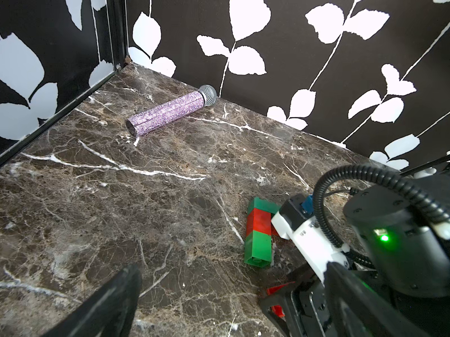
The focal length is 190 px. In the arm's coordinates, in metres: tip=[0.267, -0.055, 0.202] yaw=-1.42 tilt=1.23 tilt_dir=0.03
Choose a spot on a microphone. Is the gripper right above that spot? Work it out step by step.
Microphone: pixel (152, 118)
Where the gripper would land: (177, 316)
Gap right in the picture ≈ -0.103 m
Gap up in the picture ≈ 0.285 m
Picture right, in the arm's axes = (cos(yaw), sin(yaw)) = (cos(-1.42), sin(-1.42)) = (0.150, -0.989)
Picture up, in the arm's axes = (-sin(yaw), cos(yaw)) = (0.989, 0.150)
Move = gap right × picture right + gap up × picture up = -0.103 × (0.150, -0.989) + 0.285 × (0.989, 0.150) = (0.266, 0.145) m
Target = tip + move = (0.267, -0.055) + (0.266, 0.145) = (0.533, 0.090) m
Length of the move = √(0.266² + 0.145²) = 0.303 m
Lined up (within 0.02 m)? 0.303 ≥ 0.02, so no
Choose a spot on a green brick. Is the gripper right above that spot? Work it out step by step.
Green brick: pixel (257, 255)
Where the gripper would land: (177, 316)
Gap right in the picture ≈ 0.098 m
Gap up in the picture ≈ 0.066 m
Picture right, in the arm's axes = (cos(yaw), sin(yaw)) = (cos(-1.42), sin(-1.42)) = (0.150, -0.989)
Picture up, in the arm's axes = (-sin(yaw), cos(yaw)) = (0.989, 0.150)
Move = gap right × picture right + gap up × picture up = 0.098 × (0.150, -0.989) + 0.066 × (0.989, 0.150) = (0.080, -0.087) m
Target = tip + move = (0.267, -0.055) + (0.080, -0.087) = (0.347, -0.142) m
Length of the move = √(0.080² + (-0.087)²) = 0.118 m
Lined up (within 0.02 m)? 0.118 ≥ 0.02, so no
